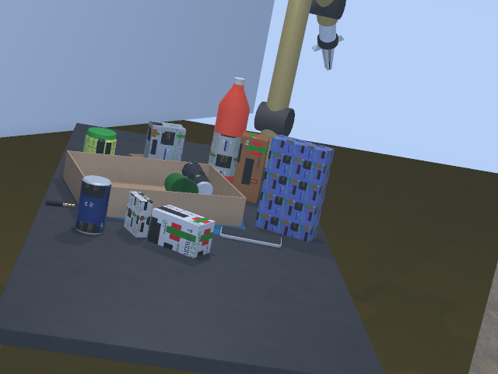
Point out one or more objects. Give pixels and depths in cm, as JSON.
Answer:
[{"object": "can", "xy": [198, 177], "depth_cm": 273.5}, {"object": "box", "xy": [294, 188], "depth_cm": 260.4}]

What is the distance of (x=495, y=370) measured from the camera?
3.395 meters

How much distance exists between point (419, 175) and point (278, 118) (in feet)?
13.002

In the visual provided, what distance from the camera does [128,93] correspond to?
6.640 meters

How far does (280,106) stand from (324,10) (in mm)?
383

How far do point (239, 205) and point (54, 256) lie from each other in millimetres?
583

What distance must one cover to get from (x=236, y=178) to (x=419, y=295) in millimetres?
1945

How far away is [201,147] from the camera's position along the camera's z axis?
339.5 cm

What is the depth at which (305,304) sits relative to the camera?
219.2 cm

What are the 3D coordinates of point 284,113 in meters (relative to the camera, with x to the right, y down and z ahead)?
(0.104, -0.217, 3.093)

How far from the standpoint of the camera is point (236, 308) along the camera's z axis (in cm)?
209.7

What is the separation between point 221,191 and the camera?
277.9cm

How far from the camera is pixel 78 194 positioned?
2562mm

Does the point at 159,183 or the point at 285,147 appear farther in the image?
the point at 159,183

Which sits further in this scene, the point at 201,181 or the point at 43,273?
the point at 201,181

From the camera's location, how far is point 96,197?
233.6 centimetres

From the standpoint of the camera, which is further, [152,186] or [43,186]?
[43,186]

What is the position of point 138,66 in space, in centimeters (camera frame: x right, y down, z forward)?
(-69.8, -76.2, 665.1)
